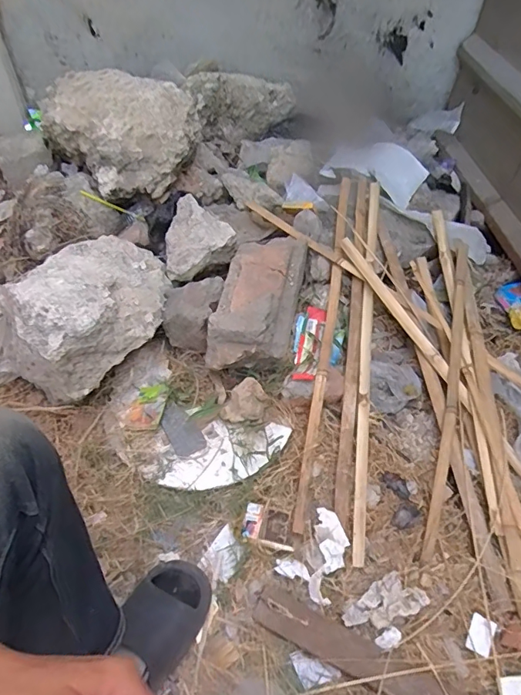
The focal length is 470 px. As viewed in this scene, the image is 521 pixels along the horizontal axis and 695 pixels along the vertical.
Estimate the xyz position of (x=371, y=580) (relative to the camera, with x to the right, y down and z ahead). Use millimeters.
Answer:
(184, 385, 781)

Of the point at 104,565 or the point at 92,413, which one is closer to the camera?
the point at 104,565

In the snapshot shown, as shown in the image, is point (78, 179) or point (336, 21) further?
point (336, 21)

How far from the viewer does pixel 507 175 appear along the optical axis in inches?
48.85

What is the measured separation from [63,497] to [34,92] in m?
1.350

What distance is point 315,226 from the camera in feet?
3.677

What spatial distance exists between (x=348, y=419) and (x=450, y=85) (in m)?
1.149

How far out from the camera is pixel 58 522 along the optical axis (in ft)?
1.570

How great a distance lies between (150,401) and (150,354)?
0.365 ft

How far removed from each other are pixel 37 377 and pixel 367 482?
0.638 meters

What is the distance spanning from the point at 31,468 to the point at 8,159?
3.707 feet

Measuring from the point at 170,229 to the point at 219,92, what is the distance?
0.559m

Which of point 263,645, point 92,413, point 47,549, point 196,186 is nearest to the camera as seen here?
point 47,549

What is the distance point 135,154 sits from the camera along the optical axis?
1087mm

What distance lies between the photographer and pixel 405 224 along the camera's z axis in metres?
1.202

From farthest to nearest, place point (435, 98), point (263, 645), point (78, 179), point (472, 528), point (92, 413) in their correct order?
point (435, 98)
point (78, 179)
point (92, 413)
point (472, 528)
point (263, 645)

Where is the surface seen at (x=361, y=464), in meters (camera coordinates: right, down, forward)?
(0.189, 0.217, 0.881)

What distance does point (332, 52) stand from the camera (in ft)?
4.556

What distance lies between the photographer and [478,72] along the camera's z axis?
52.58 inches

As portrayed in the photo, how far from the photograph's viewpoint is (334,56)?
55.11 inches

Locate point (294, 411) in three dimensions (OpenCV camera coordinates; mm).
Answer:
(68, 127, 935)

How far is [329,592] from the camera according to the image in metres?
0.765

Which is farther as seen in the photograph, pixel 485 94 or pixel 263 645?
pixel 485 94
